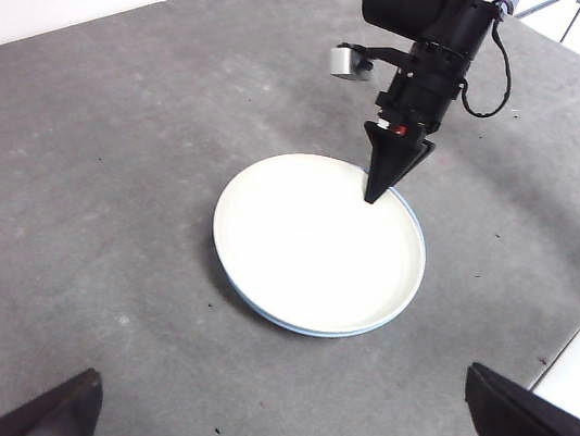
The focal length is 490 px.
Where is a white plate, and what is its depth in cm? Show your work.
Pixel: (325, 261)
Edges: (216, 245), (424, 245)
Size in pixels = 424 - 216 = 208 px
True size: about 21.0 cm
Depth = focal length * true size / size in pixels = 490 * 21.0 / 208 = 49.5 cm
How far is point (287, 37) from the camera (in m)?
0.799
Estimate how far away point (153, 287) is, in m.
0.482
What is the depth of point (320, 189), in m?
0.535
